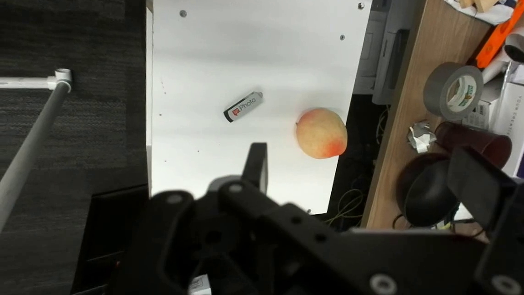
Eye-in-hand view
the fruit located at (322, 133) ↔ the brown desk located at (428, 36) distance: 34.8 centimetres
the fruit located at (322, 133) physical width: 7.3 centimetres
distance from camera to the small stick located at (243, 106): 46.3 centimetres
